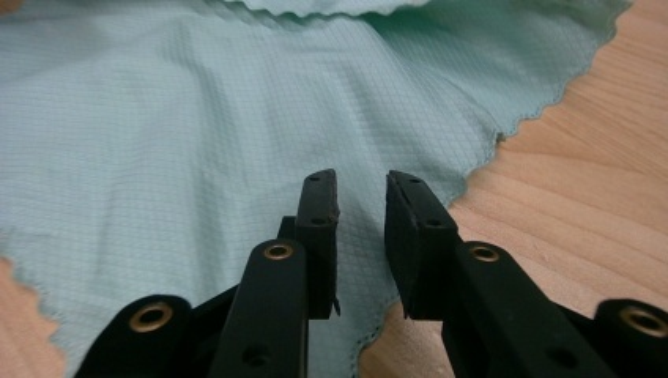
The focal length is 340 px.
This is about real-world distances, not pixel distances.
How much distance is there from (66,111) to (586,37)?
0.770 ft

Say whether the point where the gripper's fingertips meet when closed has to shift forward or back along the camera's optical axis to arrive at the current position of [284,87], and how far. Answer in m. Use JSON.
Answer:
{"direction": "forward", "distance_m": 0.032}

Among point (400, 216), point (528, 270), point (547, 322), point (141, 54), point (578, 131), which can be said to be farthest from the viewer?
point (141, 54)

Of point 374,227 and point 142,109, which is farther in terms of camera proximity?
point 142,109

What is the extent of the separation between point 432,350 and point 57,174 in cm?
14.6

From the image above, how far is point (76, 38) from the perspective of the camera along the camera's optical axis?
0.169m

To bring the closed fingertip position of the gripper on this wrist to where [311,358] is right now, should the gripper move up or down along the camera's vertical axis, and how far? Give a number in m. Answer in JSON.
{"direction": "down", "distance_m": 0.040}

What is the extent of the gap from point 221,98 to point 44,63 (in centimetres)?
9.2

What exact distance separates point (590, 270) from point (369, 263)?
73 millimetres

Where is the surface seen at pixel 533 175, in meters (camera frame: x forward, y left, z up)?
(0.125, -0.073, 0.005)

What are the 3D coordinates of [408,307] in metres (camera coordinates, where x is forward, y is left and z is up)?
(0.076, -0.017, -0.027)

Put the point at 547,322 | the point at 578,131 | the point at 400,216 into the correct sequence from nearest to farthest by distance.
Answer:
the point at 547,322 < the point at 400,216 < the point at 578,131

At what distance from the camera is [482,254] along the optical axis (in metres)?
0.070

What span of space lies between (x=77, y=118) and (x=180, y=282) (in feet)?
0.295

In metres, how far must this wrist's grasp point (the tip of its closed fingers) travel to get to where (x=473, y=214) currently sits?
0.040

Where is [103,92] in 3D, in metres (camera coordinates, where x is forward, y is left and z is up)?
(0.150, 0.101, 0.043)

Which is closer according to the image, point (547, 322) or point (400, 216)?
point (547, 322)

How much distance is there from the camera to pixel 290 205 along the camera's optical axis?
0.336 feet

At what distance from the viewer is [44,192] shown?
12.5cm

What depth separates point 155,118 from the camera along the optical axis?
5.53 inches

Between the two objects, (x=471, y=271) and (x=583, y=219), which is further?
(x=583, y=219)

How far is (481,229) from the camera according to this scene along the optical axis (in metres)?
0.115

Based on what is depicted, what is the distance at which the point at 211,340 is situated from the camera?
62 millimetres

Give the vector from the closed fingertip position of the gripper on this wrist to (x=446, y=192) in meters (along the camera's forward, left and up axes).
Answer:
(0.005, -0.030, 0.005)

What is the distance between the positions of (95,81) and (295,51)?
9.1 centimetres

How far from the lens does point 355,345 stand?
9.8 centimetres

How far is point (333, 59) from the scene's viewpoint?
147 millimetres
